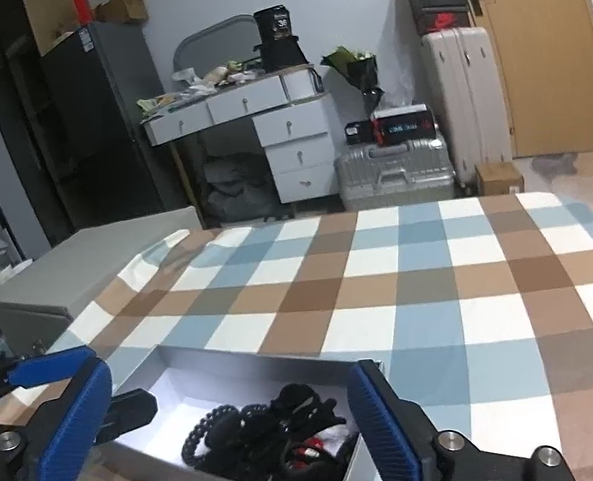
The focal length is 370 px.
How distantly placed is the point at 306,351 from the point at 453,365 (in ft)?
0.433

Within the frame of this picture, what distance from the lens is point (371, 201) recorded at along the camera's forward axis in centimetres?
147.7

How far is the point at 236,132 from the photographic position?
2156 millimetres

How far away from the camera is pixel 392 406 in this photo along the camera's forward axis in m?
0.090

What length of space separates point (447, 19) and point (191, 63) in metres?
1.455

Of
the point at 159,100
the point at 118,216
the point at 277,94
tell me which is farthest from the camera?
the point at 118,216

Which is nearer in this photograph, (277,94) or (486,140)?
(486,140)

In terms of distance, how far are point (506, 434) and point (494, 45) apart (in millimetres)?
2111

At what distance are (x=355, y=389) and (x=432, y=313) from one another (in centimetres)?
24.8

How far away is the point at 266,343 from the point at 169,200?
6.182 ft

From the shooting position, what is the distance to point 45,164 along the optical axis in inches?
85.85

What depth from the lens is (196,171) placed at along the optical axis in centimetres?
221.2

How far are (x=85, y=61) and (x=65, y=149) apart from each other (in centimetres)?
69.8

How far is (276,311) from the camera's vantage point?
0.400 m

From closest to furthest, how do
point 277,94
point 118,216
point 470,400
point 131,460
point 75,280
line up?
1. point 131,460
2. point 470,400
3. point 75,280
4. point 277,94
5. point 118,216

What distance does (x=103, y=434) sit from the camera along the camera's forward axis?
0.124 metres

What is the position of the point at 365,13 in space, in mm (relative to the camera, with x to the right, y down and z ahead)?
(424, -1228, 1742)

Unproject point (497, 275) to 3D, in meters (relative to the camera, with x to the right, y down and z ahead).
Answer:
(0.212, 0.032, 0.349)

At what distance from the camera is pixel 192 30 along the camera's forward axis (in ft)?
6.468

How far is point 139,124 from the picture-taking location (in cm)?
189.8

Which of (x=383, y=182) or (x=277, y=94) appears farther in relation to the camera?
(x=277, y=94)

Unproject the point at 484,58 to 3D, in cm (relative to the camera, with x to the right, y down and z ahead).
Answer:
(81.1, -75.4, 128.6)
